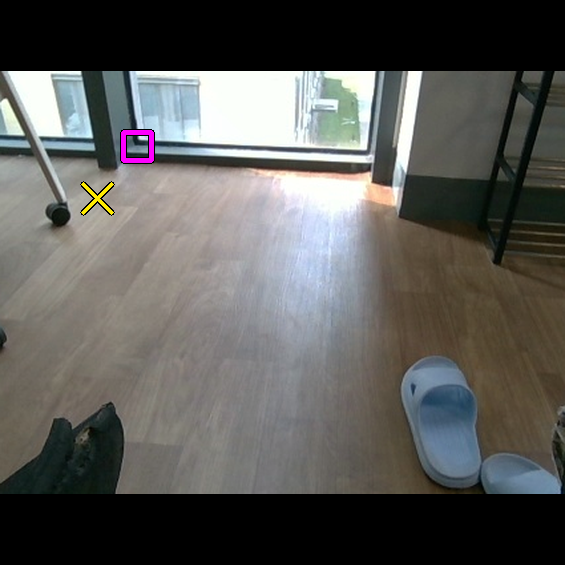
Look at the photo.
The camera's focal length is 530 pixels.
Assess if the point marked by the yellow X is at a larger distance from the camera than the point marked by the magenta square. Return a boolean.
False
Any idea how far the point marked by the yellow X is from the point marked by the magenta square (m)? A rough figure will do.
About 0.4 metres
